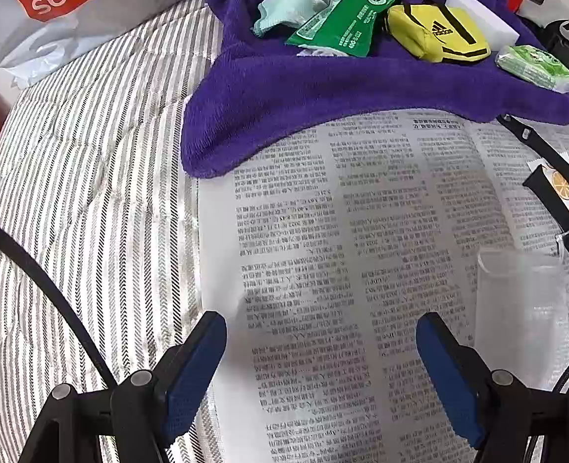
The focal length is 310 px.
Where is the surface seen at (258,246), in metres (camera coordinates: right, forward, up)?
(-0.013, 0.152, -0.008)

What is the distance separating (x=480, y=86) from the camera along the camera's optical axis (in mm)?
163

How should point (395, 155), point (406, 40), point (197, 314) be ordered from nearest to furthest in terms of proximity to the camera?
point (197, 314), point (395, 155), point (406, 40)

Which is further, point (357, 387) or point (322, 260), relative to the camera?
point (322, 260)

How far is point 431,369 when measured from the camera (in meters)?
0.09

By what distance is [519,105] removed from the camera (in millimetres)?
173

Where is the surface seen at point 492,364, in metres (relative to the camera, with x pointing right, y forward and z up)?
(0.108, 0.121, -0.071)

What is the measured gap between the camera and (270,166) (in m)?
0.17

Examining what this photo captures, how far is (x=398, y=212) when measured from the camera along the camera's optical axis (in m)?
0.16

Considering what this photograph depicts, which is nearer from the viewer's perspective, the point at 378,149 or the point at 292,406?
the point at 292,406

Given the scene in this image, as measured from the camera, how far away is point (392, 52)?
21.0 centimetres

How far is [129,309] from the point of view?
0.14 metres

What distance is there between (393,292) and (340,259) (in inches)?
1.25

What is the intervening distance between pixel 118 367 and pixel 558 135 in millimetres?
381

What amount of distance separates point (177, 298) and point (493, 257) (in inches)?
6.90

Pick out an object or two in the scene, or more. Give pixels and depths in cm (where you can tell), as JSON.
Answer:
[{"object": "striped bedcover", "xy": [78, 190], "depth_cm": 17.1}, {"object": "newspaper", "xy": [326, 238], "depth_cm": 15.3}, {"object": "yellow pouch", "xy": [436, 32]}, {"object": "green packet", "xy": [341, 25], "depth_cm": 18.4}, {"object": "purple towel", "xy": [326, 90], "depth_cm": 16.8}, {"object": "mint cloth", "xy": [286, 1], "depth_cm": 19.5}]

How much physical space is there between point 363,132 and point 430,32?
0.385ft

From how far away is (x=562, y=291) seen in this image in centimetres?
13.4
